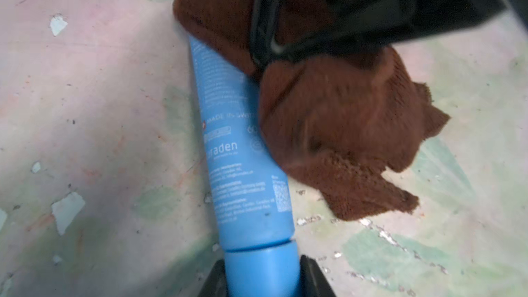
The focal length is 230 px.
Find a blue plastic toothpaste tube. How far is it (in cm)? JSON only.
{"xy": [247, 178], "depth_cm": 8.3}
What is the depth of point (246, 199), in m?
0.081
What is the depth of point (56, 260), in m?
0.097
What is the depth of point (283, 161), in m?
0.086
